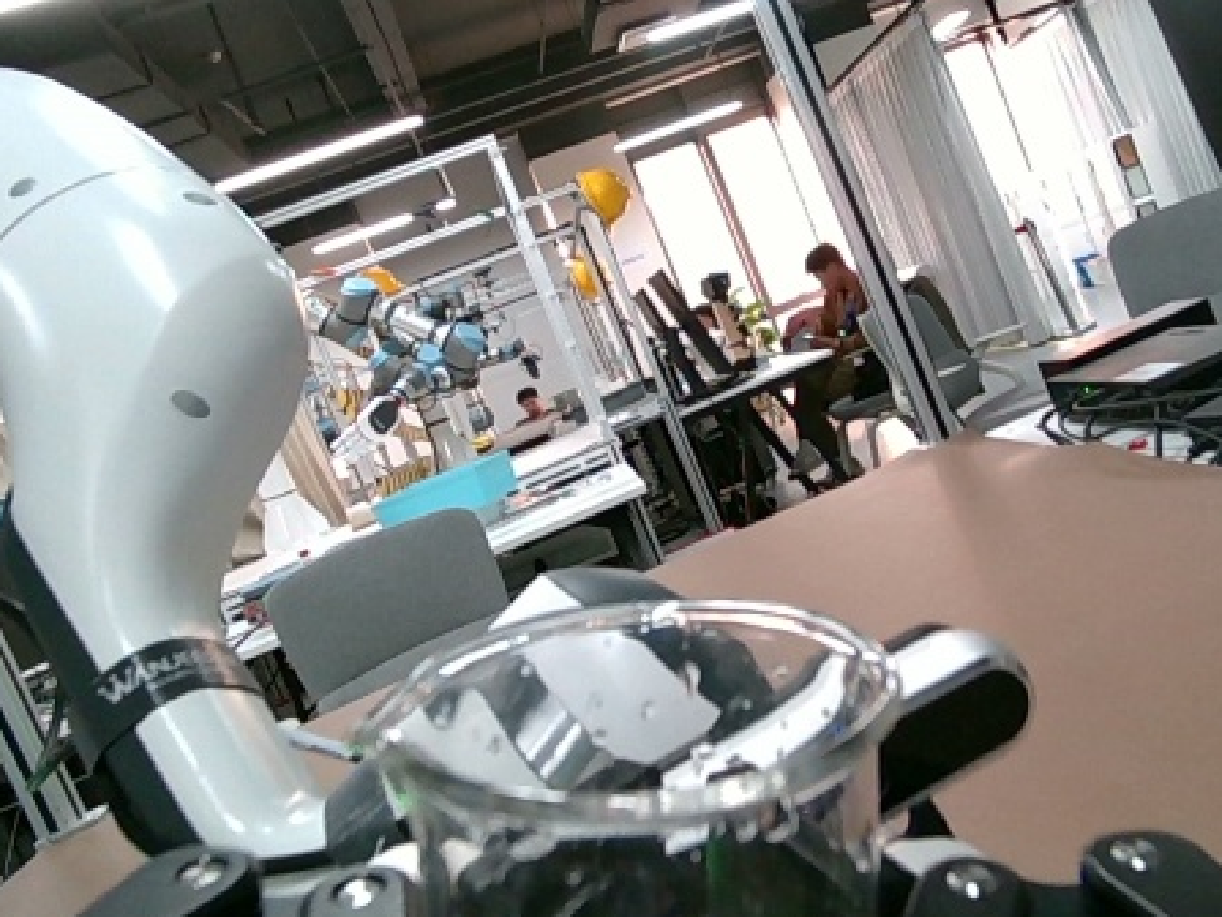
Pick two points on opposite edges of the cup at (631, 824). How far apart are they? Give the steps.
Physical size ≈ 4.7 cm
Edge pixels: (410, 824), (879, 824)
Size in pixels = 879 - 410 = 469 px
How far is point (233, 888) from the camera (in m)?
0.10
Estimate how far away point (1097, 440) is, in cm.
110.5
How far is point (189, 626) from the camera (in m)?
0.36
